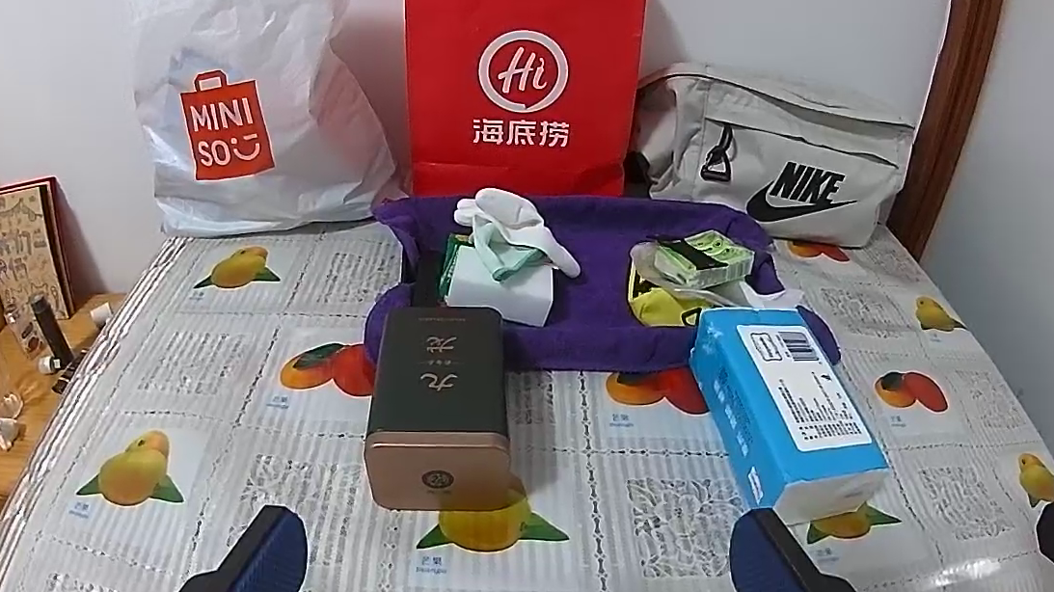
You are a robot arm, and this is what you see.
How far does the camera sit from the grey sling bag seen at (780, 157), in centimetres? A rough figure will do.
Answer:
Approximately 57 centimetres.
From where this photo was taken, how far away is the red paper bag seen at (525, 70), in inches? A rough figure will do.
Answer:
Maybe 21 inches.
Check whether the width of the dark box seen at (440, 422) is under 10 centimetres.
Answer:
yes
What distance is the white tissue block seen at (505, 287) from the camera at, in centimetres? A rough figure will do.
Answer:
46 centimetres.
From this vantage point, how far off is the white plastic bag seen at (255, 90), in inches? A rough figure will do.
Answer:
Estimated at 17 inches.
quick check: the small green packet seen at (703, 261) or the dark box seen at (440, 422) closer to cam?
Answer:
Looks like the dark box.
